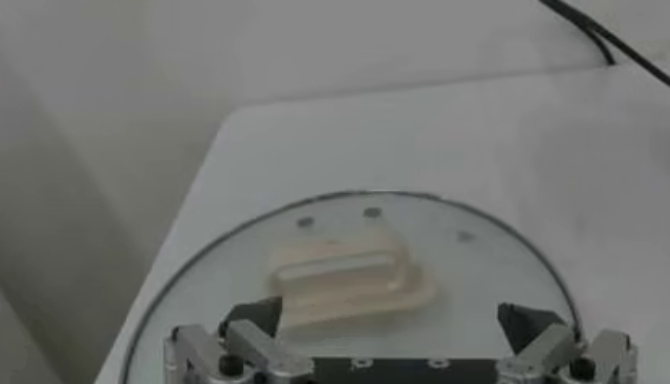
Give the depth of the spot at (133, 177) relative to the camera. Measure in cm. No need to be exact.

72 centimeters

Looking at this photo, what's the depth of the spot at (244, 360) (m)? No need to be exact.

0.16 meters

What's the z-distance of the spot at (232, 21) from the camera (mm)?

595 millimeters

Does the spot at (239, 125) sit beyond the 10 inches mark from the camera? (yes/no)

Yes

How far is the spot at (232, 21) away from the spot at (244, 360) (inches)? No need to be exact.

20 inches

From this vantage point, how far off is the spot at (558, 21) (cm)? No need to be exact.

58 centimeters

